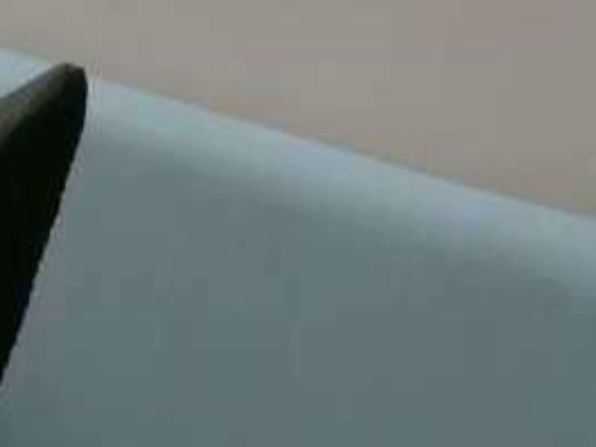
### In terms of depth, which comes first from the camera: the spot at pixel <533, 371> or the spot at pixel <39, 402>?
spot at pixel <533, 371>

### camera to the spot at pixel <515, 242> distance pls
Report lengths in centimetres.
70.0

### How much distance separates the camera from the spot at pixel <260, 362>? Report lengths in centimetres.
81.0

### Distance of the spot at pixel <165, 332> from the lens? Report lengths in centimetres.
85.3

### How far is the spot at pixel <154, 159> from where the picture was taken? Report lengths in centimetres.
83.6

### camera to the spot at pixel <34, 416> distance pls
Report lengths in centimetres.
94.1

